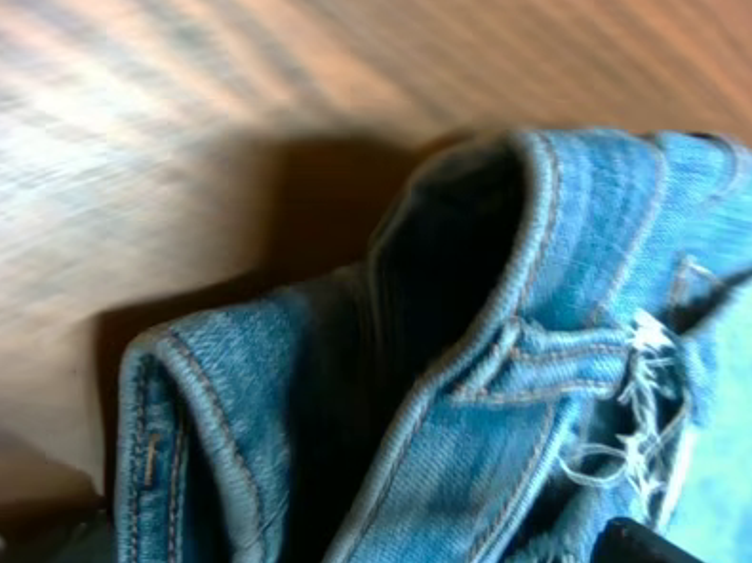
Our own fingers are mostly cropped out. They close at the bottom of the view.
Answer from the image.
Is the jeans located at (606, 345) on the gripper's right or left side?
right
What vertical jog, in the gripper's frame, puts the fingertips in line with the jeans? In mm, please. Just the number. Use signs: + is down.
-16
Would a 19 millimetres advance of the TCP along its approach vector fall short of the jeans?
yes
